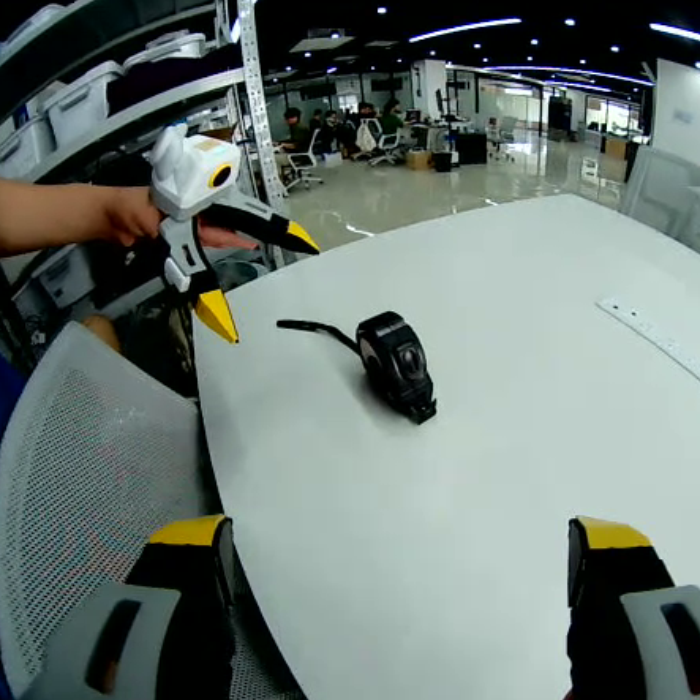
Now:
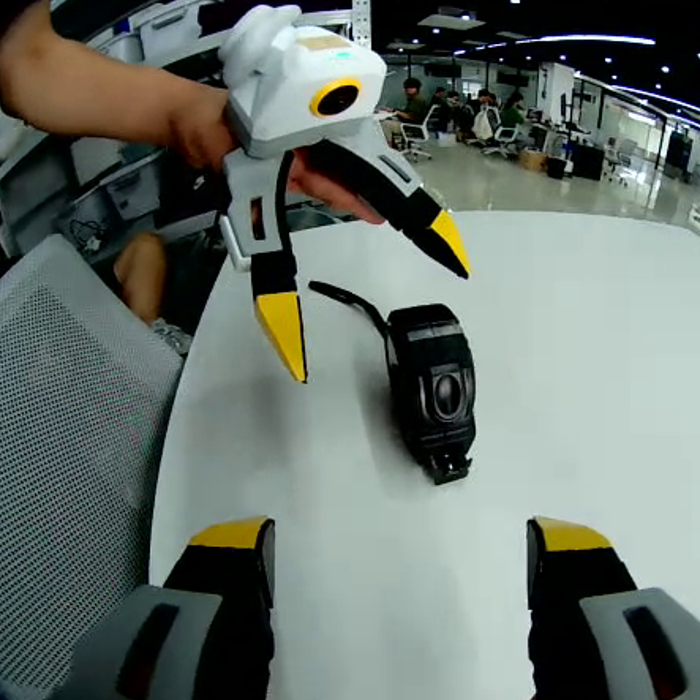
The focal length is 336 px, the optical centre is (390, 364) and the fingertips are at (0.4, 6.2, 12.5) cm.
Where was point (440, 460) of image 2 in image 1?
[416, 407]
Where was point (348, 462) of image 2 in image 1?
[356, 428]
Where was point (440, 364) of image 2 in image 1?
[401, 344]
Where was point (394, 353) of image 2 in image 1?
[369, 348]
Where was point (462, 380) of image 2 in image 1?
[416, 350]
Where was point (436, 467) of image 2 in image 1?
[415, 412]
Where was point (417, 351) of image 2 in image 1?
[386, 340]
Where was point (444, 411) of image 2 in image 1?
[411, 371]
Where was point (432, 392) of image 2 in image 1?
[401, 361]
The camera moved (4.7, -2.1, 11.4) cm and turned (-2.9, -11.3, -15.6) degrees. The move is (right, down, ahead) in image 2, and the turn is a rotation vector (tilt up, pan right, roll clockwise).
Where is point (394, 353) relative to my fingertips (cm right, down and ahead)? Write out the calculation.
In image 1: (369, 348)
Lens distortion: small
Without the rotation = (369, 348) rotated by (2.9, 11.3, 15.6) degrees = (442, 335)
Parallax in x = 442 - 394 = 48 px
Pixels from centre = 442 - 390 = 52 px
Depth = (focal length × move right - pixels from centre × move ahead) / parallax = (336 × 4.7 - 52 × 11.4) / 48 = (1579.2 - 592.8) / 48 = 986.4 / 48 = 20.6 cm
Right of the camera = (x - centre x) × depth / focal length = (394 - 390) × 20.6 / 336 = 0.2 cm
Down from the camera = (y - centre y) × depth / focal length = (353 - 364) × 20.6 / 336 = -0.7 cm
Offset = (right, down, depth) - fingertips = (0.2, -0.7, 20.6) - (0.4, 6.2, 12.5) = (-0.2, -6.9, 8.1) cm
Between the fingers? no
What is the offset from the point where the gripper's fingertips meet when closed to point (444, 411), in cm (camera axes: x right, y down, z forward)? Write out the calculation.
In image 1: (411, 371)
Lens distortion: small
Without the rotation = (411, 371) rotated by (2.9, 11.3, 15.6) degrees = (478, 369)
Parallax in y = 369 - 411 = -42 px
Pixels from centre = 369 - 364 = 5 px
Depth = (focal length × move down - pixels from centre × move ahead) / parallax = (336 × (-2.1) - 5 × 11.4) / (-42) = (-705.6 - 57) / (-42) = -762.6 / (-42) = 18.2 cm
Right of the camera = (x - centre x) × depth / focal length = (444 - 390) × 18.2 / 336 = 2.9 cm
Down from the camera = (y - centre y) × depth / focal length = (411 - 364) × 18.2 / 336 = 2.5 cm
Offset = (right, down, depth) - fingertips = (2.9, 2.5, 18.2) - (0.4, 6.2, 12.5) = (2.5, -3.7, 5.7) cm
Between the fingers? no
